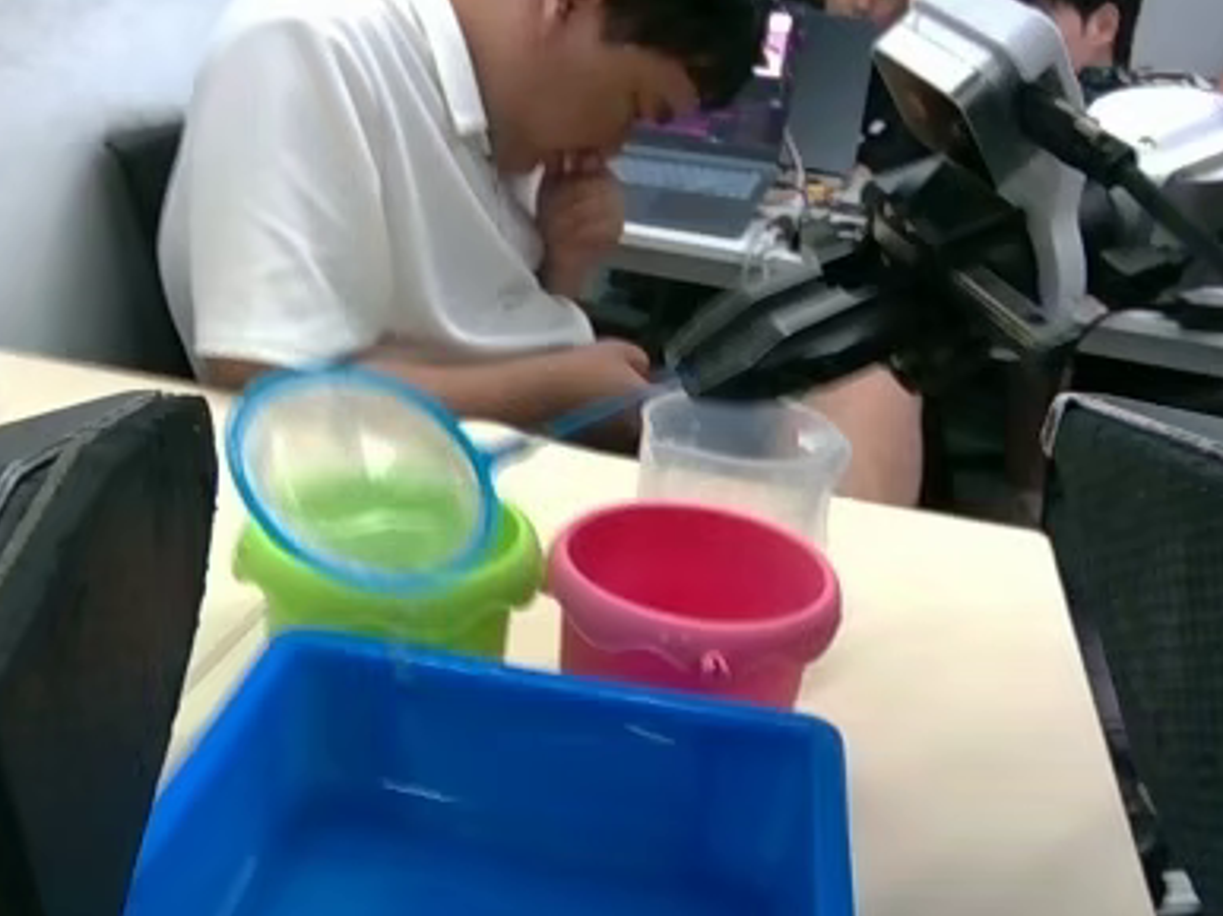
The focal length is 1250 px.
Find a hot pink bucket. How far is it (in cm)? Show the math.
Location: (628, 568)
Edges: (545, 574), (839, 623)
Apparent size = √((839 − 545)² + (623 − 574)²) = 298 px
True size ≈ 10.6 cm
Depth = focal length × true size / apparent size = 1250 × 10.6 / 298 = 44.5 cm
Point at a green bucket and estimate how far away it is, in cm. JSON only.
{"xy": [467, 616], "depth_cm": 44.1}
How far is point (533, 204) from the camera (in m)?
1.06
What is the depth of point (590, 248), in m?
1.08
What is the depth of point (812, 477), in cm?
47.4
